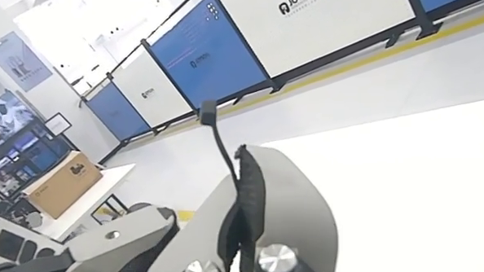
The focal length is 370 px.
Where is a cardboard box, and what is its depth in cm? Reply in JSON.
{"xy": [73, 176], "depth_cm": 164.9}
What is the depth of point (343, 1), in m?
2.33
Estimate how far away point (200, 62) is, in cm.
344.1
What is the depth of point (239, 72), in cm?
325.0
